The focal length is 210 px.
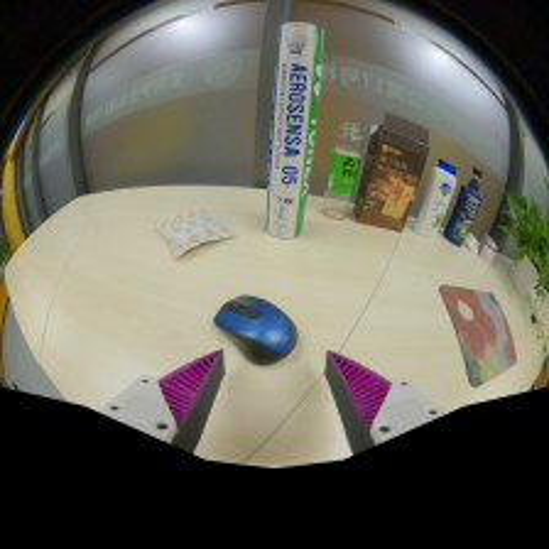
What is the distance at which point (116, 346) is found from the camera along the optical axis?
0.635ft

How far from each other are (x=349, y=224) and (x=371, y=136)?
0.206 metres

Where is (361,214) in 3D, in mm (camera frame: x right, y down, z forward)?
(184, -126, 419)

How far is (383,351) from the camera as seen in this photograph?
21.7 cm

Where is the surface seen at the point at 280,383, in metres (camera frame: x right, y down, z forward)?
(0.006, 0.107, 0.191)

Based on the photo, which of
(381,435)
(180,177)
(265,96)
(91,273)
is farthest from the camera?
(180,177)

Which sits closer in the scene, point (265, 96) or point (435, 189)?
point (435, 189)

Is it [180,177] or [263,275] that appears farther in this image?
[180,177]

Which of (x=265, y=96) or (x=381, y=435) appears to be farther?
(x=265, y=96)

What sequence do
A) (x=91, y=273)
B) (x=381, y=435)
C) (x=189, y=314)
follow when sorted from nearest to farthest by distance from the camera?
1. (x=381, y=435)
2. (x=189, y=314)
3. (x=91, y=273)

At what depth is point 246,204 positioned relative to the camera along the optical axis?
46.0 centimetres

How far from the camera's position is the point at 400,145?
0.299m

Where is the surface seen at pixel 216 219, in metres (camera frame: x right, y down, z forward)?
(-0.115, -0.109, 0.408)

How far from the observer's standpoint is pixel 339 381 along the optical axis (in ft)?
0.384

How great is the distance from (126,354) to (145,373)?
3.9cm

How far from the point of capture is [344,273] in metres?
0.313

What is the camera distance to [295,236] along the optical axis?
368 millimetres

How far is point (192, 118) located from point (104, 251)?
18.84 inches

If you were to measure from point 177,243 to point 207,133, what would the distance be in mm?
450

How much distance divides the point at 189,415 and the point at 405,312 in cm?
29.1

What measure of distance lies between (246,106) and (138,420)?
0.673 m

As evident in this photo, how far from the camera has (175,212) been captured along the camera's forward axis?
0.429 metres

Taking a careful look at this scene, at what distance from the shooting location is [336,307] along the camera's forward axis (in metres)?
0.265
